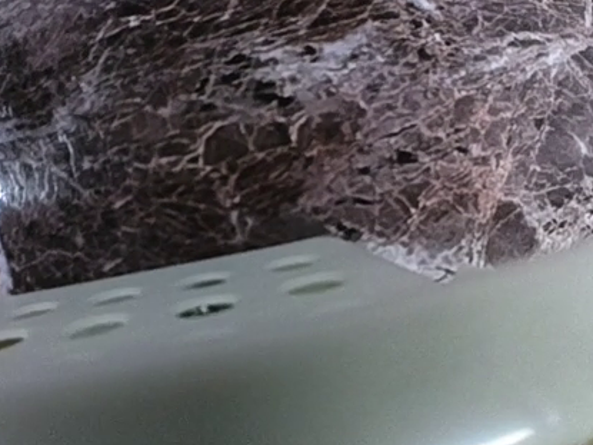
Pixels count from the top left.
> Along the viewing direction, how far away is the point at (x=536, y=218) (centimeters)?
11.5 cm
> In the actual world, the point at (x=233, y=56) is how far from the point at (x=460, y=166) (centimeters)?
5.6 cm
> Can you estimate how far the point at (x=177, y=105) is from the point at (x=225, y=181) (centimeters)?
1.8 cm
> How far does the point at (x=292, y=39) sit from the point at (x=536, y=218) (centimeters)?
7.4 cm
